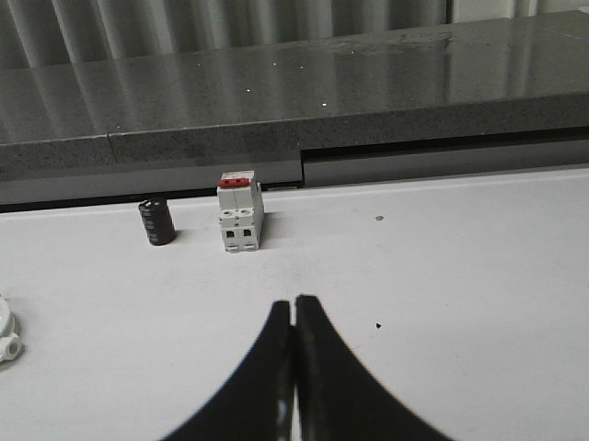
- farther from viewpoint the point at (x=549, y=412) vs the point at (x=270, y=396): the point at (x=549, y=412)
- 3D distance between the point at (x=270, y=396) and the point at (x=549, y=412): 27.8 centimetres
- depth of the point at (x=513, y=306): 36.1 centimetres
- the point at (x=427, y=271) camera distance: 41.0 centimetres
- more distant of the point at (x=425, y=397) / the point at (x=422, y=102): the point at (x=422, y=102)
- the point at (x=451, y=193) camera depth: 53.0 centimetres
